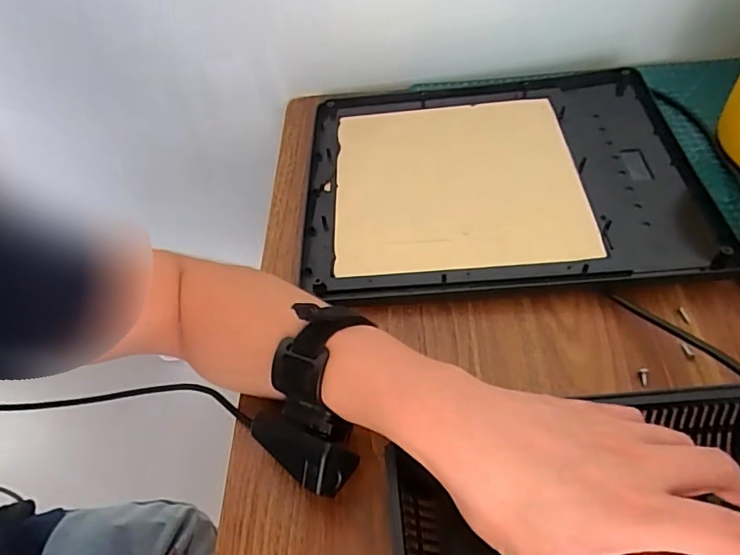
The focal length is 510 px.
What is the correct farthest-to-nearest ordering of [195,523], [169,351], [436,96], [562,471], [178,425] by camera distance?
1. [178,425]
2. [436,96]
3. [195,523]
4. [169,351]
5. [562,471]

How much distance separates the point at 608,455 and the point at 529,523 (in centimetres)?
4.8

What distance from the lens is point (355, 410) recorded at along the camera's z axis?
0.279 meters

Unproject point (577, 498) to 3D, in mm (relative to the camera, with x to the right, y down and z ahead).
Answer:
(91, 97, 227)

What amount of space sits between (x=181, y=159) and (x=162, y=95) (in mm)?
100

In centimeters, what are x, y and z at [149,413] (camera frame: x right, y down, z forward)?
(-43.6, 26.9, 100.8)

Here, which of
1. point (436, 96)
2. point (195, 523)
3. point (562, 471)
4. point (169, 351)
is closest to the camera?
point (562, 471)

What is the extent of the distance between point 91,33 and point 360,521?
1.856ft

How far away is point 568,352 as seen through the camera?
38.0cm

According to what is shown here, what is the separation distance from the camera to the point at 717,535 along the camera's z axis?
219mm

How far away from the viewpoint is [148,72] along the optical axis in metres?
0.602

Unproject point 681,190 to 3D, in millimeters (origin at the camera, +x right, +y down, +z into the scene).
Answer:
(278, -78, 462)

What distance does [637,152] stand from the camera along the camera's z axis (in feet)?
1.625

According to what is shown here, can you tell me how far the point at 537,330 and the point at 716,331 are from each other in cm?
13.1

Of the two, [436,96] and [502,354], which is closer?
[502,354]

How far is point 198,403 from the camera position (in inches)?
40.82

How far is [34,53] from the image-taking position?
58.6cm

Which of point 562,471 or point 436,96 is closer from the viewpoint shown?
point 562,471

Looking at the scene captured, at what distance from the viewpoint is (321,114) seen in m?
0.589

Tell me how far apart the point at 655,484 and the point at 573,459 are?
0.036 meters

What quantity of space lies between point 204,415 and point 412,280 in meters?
0.771

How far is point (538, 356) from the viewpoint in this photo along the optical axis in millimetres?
381

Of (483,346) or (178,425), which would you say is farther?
(178,425)
